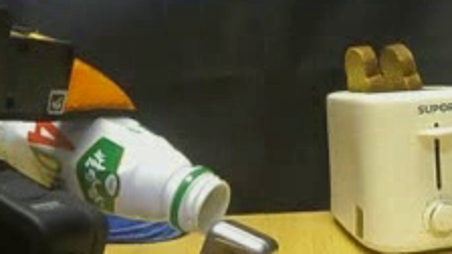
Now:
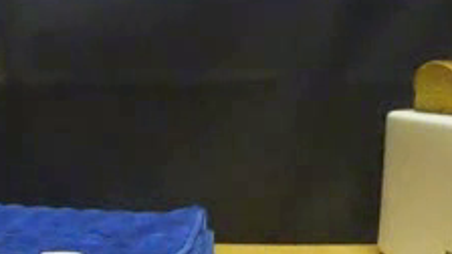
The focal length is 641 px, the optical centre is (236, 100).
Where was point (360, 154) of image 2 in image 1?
[315, 133]
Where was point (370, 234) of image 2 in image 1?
[326, 201]
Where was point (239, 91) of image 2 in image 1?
[210, 88]
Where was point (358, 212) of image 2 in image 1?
[319, 184]
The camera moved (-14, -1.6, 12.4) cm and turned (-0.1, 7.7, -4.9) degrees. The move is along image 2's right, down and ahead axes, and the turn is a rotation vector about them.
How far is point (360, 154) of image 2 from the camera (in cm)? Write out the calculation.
In image 1: (315, 133)
Lens distortion: too large to triangulate
Depth by eye ≈ 67.5 cm
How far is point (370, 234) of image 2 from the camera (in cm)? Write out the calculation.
In image 1: (326, 201)
Lens distortion: too large to triangulate
Depth by eye ≈ 68.1 cm
